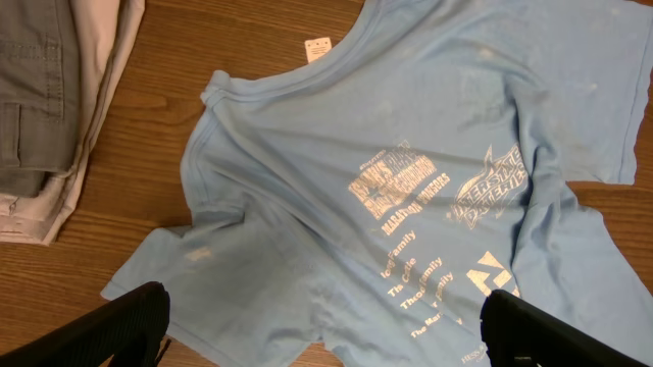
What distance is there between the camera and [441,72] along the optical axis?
34.8cm

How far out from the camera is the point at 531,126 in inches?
14.08

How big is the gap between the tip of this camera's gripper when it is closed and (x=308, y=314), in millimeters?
266

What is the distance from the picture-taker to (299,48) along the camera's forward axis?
333mm

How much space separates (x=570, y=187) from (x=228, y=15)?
16.21 inches

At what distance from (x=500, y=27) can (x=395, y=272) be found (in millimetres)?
285

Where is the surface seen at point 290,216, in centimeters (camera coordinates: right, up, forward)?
(-3.8, -3.2, 33.5)

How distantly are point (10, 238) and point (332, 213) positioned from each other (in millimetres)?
301

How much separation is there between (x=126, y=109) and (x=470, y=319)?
417mm

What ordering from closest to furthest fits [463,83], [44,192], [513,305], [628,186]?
[513,305], [44,192], [463,83], [628,186]

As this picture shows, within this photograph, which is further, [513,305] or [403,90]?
[403,90]

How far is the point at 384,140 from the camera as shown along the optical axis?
344mm

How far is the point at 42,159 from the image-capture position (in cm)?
24.5

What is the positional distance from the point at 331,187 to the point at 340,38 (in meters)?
0.152

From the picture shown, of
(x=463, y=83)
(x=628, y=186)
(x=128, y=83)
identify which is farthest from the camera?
(x=628, y=186)

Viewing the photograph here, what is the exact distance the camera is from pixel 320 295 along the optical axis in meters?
0.342

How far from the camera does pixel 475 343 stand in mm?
363

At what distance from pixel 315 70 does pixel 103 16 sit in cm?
18.8

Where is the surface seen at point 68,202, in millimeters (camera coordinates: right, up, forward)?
(-242, -17, 306)

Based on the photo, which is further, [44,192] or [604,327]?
[604,327]

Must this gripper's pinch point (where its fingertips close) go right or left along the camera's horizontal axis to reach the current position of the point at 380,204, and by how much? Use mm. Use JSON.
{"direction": "right", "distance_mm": 55}

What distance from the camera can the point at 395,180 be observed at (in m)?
0.346

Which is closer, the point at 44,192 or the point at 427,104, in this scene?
the point at 44,192

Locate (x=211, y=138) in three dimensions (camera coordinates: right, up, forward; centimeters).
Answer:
(-11.4, 4.5, 32.3)

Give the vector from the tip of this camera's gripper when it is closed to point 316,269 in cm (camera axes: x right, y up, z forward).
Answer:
(-1.1, -5.4, 24.6)

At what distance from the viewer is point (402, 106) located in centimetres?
34.5

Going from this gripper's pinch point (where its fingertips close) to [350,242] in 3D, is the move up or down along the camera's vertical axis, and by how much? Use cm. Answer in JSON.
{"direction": "down", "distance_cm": 2.6}
